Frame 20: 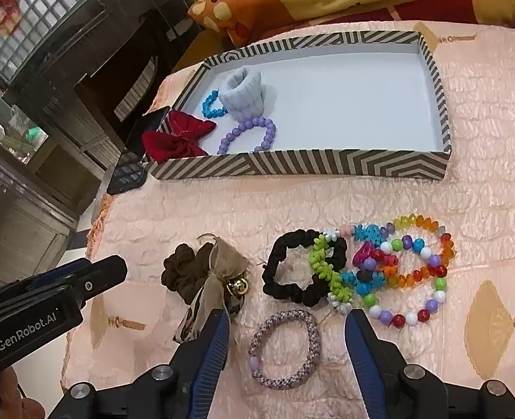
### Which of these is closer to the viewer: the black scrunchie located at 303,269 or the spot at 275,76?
The black scrunchie located at 303,269 is nearer the lens.

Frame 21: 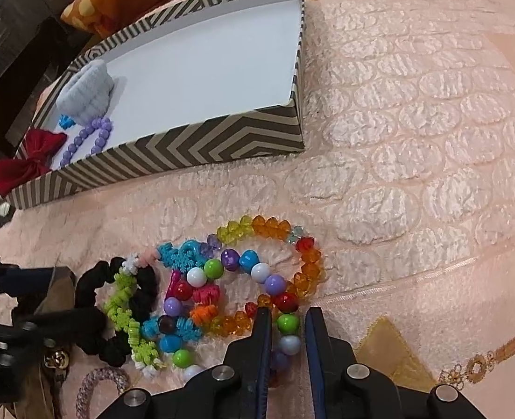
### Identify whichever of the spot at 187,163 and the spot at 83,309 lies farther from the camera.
The spot at 187,163 is farther.

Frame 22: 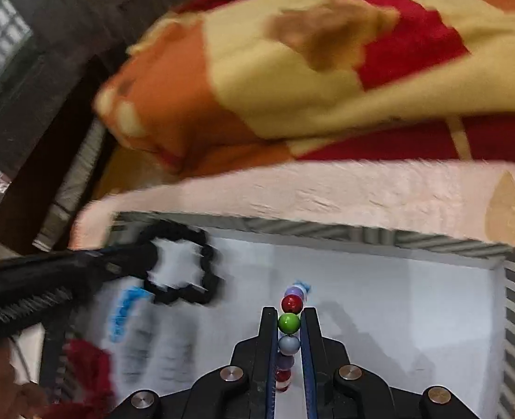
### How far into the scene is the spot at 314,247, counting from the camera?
It's 20.0 cm away.

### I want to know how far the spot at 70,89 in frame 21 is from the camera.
Approximately 21.6 cm.

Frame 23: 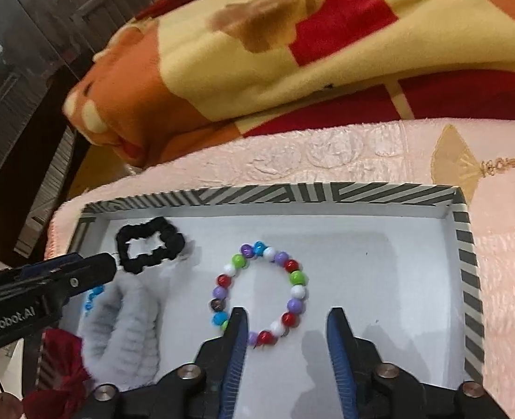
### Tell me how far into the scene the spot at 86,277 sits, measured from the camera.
I'd say 14.2 cm.

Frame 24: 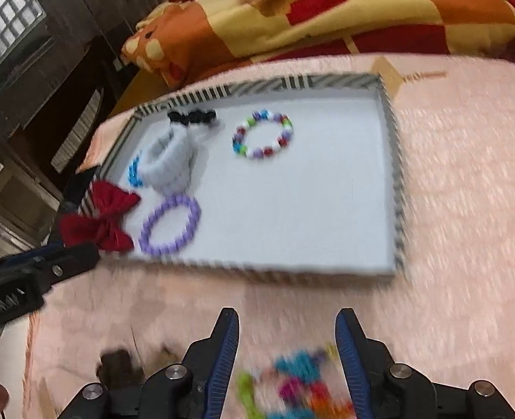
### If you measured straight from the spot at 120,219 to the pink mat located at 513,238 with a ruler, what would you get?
Roughly 39.2 cm in a straight line.

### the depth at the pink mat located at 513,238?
About 17.2 cm from the camera.

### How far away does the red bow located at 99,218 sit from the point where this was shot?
I'd estimate 28.0 cm.

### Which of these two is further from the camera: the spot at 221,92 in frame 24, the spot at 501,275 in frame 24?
The spot at 221,92 in frame 24, it's more distant.

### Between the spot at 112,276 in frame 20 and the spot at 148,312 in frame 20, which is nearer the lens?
The closer one is the spot at 112,276 in frame 20.

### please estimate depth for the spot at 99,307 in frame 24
Around 25.4 cm.

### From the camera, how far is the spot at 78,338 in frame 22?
It's 20.8 cm away.

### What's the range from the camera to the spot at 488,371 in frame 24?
Around 12.8 cm.

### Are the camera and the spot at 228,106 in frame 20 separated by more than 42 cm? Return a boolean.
false

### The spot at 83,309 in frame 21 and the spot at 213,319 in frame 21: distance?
Estimated: 7.6 cm.

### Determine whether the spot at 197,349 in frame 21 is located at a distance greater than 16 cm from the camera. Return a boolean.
false

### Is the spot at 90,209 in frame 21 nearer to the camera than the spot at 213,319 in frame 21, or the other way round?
the spot at 213,319 in frame 21

